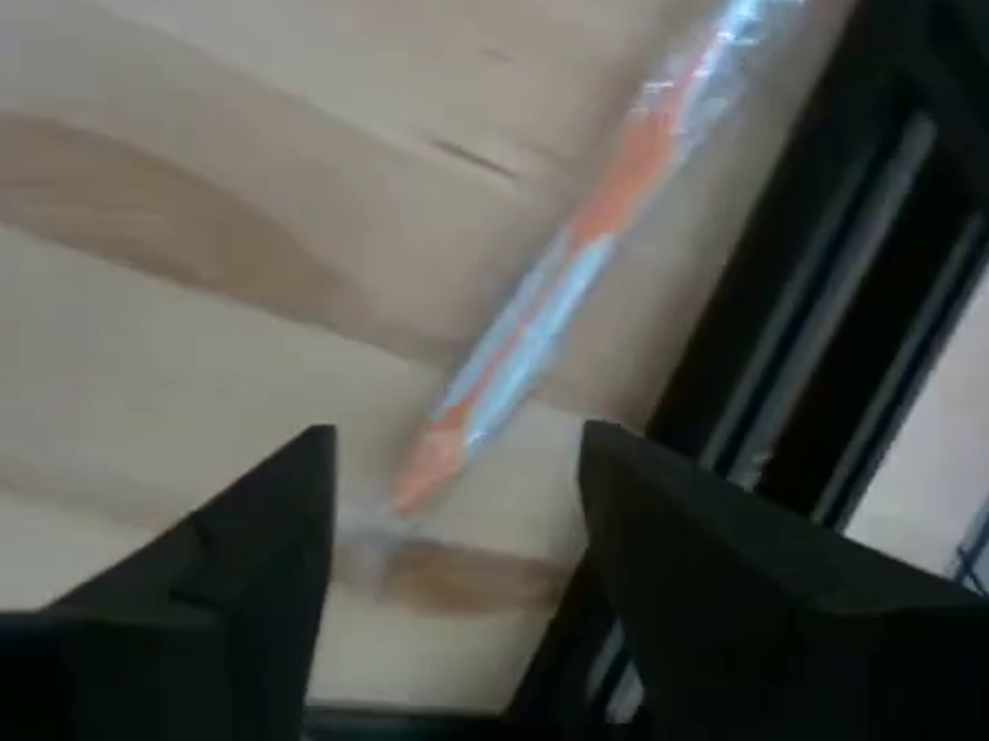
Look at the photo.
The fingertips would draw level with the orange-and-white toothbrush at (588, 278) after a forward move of 83 millimetres.
